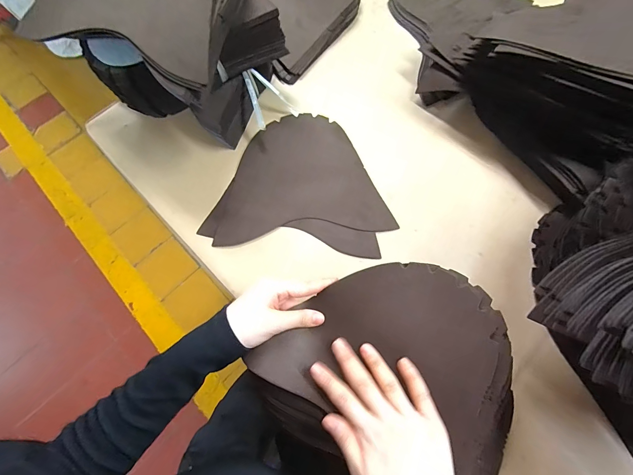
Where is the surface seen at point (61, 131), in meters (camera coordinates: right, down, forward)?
(-1.181, -0.492, 1.433)

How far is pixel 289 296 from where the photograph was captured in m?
0.343

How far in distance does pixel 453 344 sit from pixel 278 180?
0.326 meters

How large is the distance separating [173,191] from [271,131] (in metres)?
0.185

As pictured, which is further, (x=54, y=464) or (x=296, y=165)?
(x=296, y=165)

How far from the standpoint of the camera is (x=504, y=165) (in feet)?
1.536

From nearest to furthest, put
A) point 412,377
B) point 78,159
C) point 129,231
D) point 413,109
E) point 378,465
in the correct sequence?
point 378,465, point 412,377, point 413,109, point 129,231, point 78,159

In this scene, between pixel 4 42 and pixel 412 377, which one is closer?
pixel 412 377

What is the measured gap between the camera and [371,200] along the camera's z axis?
0.461 metres

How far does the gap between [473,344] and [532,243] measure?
203 millimetres

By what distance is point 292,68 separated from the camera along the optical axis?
0.552 metres

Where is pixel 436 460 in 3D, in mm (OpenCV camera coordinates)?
(108, 200, 278)

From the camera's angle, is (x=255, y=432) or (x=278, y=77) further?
(x=278, y=77)

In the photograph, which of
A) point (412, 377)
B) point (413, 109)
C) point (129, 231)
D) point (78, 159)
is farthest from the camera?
point (78, 159)

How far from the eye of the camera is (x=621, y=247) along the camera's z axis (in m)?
0.289

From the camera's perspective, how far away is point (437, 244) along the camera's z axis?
43.2 cm

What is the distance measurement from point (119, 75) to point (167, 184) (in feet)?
0.508

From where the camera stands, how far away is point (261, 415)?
454mm

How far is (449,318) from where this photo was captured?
1.061ft

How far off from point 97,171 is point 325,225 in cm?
138.5

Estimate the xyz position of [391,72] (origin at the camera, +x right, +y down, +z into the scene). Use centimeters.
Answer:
(13.4, -29.4, 55.1)

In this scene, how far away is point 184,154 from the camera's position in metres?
0.514

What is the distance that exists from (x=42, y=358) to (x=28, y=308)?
8.17 inches
